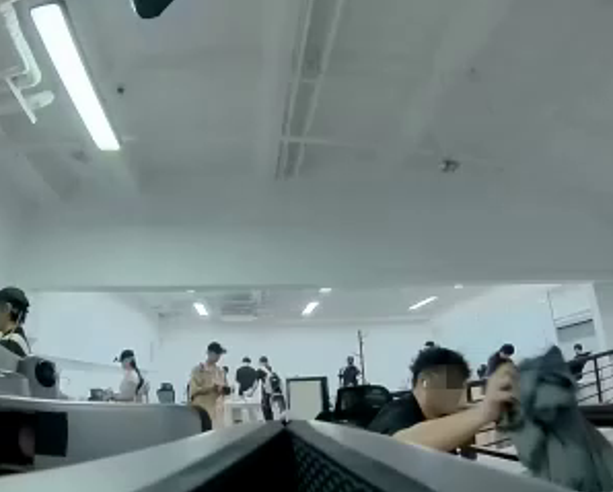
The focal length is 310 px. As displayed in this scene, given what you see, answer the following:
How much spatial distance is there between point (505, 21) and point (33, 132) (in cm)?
415.0

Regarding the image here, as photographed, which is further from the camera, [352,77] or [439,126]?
[439,126]

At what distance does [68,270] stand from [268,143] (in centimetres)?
240.8

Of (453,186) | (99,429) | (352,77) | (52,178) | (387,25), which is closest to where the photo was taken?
(99,429)

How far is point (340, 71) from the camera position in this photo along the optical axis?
234.9 cm

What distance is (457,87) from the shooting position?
2.488 meters

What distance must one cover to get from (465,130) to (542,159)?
46.60 inches

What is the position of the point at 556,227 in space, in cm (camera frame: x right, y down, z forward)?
(348.3, -31.2, 367.4)

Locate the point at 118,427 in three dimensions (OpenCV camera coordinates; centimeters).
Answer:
(-8.3, 7.9, 10.9)

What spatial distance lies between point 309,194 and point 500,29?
232.8cm

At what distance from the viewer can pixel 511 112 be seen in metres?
2.666

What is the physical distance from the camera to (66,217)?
9.365 ft

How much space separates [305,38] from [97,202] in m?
2.671

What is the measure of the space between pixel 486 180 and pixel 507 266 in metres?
1.117

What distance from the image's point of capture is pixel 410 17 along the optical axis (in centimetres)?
193.2

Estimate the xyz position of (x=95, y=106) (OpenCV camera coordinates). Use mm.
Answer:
(-1293, -893, 1610)

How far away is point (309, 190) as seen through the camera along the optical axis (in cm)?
335.2

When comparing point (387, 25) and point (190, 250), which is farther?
point (190, 250)

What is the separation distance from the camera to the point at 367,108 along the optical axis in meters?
2.717

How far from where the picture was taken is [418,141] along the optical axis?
10.111 feet

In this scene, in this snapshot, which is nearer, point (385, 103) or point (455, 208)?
point (385, 103)

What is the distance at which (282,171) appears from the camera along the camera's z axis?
328.0 cm

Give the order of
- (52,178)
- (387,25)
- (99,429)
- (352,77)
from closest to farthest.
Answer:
(99,429) → (387,25) → (352,77) → (52,178)
